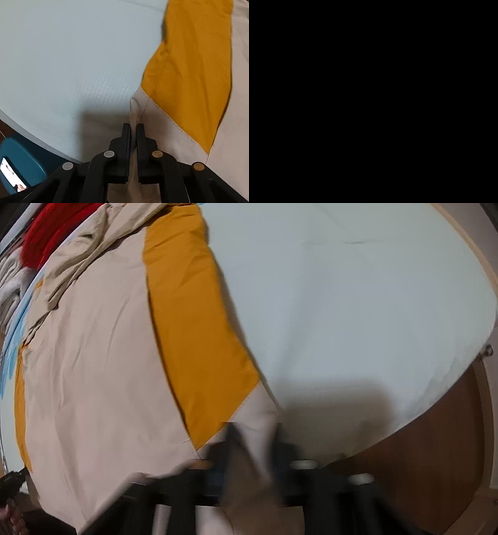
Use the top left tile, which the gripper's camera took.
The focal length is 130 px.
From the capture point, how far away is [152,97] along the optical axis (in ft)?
0.390

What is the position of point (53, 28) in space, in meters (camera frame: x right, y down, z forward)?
(-0.098, -0.095, 0.143)

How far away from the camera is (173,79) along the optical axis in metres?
0.116

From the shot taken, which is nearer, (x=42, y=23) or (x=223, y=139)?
(x=223, y=139)

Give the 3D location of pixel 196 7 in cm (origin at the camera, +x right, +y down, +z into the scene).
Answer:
(9.0, -11.8, 12.1)

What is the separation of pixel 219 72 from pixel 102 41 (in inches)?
5.30

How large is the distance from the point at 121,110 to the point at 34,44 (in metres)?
0.147

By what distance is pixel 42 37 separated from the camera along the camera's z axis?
0.142 meters

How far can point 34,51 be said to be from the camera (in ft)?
0.459

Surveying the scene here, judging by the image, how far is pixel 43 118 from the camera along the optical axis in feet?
0.432

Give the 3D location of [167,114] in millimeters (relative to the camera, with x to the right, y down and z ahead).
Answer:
(38, 12, 115)

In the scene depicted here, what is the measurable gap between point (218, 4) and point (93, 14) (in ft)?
0.594

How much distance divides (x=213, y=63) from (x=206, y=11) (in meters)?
0.076

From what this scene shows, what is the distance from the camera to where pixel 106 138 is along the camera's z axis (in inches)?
5.03

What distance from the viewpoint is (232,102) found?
0.118 meters

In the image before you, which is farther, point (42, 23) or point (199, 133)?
point (42, 23)

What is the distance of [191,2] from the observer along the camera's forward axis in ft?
0.397

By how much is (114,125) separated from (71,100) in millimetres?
52

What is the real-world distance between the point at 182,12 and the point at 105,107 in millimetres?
138

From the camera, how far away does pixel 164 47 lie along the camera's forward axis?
4.74 inches
